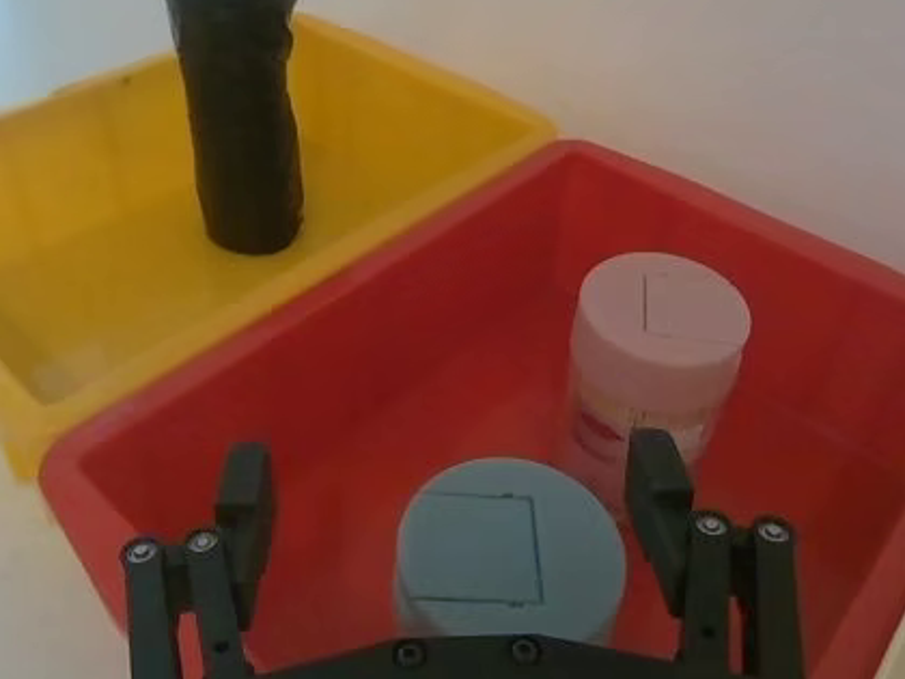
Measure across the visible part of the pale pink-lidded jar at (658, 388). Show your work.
True size ≈ 4.3 cm
Opposite edges: (572, 363), (719, 406)
Apparent size = sqrt((719 - 572)^2 + (406 - 363)^2) = 153 px
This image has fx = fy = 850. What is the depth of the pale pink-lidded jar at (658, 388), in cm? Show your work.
Distance = focal length * true size / apparent size = 850 * 4.3 / 153 = 23.9 cm
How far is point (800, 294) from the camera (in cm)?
29.9
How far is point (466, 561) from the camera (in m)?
0.182
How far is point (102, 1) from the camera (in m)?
0.606
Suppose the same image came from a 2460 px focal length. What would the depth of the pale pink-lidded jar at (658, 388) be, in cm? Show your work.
Distance = focal length * true size / apparent size = 2460 * 4.3 / 153 = 69.1 cm
